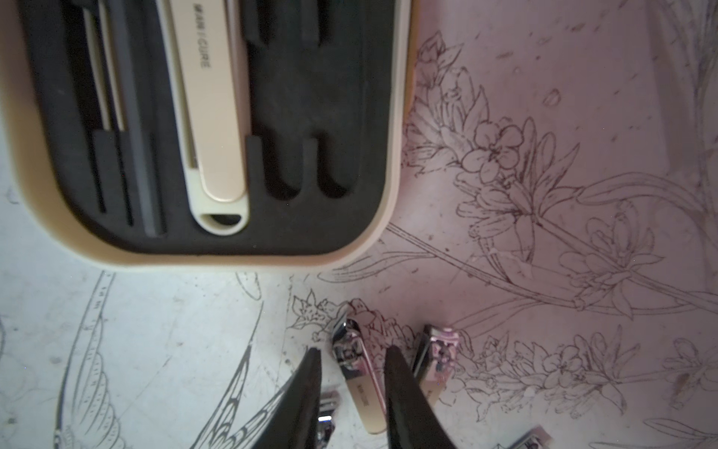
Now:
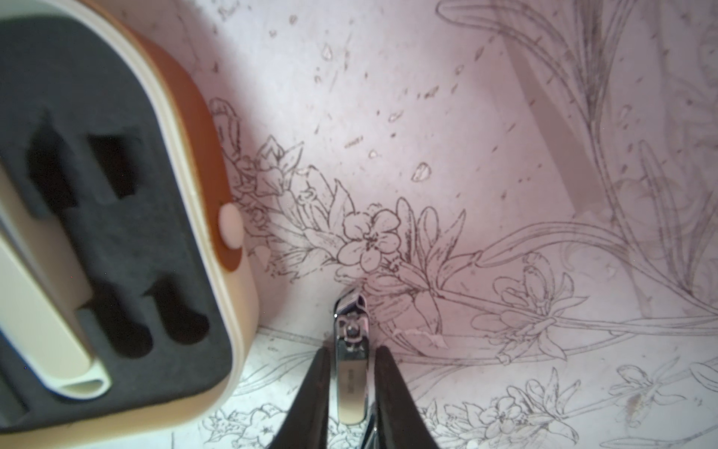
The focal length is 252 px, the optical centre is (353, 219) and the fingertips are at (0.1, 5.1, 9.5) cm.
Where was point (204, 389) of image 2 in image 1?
[331, 250]
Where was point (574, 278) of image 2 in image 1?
[655, 236]
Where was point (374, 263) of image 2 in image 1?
[491, 175]
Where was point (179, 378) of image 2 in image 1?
[313, 232]
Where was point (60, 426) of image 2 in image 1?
[188, 255]
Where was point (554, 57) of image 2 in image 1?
[681, 23]
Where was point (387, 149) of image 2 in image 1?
[529, 69]
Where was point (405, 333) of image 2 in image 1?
[499, 254]
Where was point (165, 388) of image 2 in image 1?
[296, 240]
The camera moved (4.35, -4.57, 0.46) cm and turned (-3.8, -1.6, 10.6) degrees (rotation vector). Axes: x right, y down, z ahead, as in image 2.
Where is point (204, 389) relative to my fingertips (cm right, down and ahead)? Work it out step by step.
Match in image 1: (331, 250)
Lens distortion: small
With the camera's turn undone = (331, 250) rotated by (3.8, 1.6, -10.6) degrees = (343, 236)
Disparity in y = 236 - 389 = -153 px
Pixels from centre = 236 - 219 = 17 px
Depth = (focal length × move down - pixels from centre × move ahead) / disparity = (252 × (-4.57) - 17 × 0.46) / (-153) = (-1151.64 - 7.82) / (-153) = -1159.46 / (-153) = 7.6 cm
Right of the camera ≈ -4.5 cm
Down from the camera ≈ 4.8 cm
Offset = (right, down, depth) - fingertips = (-4.5, 4.8, 7.6) - (0.1, 5.1, 9.5) = (-4.6, -0.3, -1.9) cm
Is that point where the fingertips would close? maybe
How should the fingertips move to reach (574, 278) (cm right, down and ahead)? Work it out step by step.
Match in image 1: (655, 236)
Lens distortion: small
With the camera's turn undone = (655, 236) rotated by (3.8, 1.6, -10.6) degrees = (671, 161)
Disparity in y = 161 - 278 = -117 px
Pixels from centre = 161 - 219 = -58 px
Depth = (focal length × move down - pixels from centre × move ahead) / disparity = (252 × (-4.57) - (-58) × 0.46) / (-117) = (-1151.64 - (-26.68)) / (-117) = -1124.96 / (-117) = 9.6 cm
Right of the camera = (x - centre x) × depth / focal length = (574 - 353) × 9.6 / 252 = 8.4 cm
Down from the camera = (y - centre y) × depth / focal length = (278 - 219) × 9.6 / 252 = 2.2 cm
Offset = (right, down, depth) - fingertips = (8.4, 2.2, 9.6) - (0.1, 5.1, 9.5) = (8.3, -2.9, 0.1) cm
Is that point where the fingertips would close? no
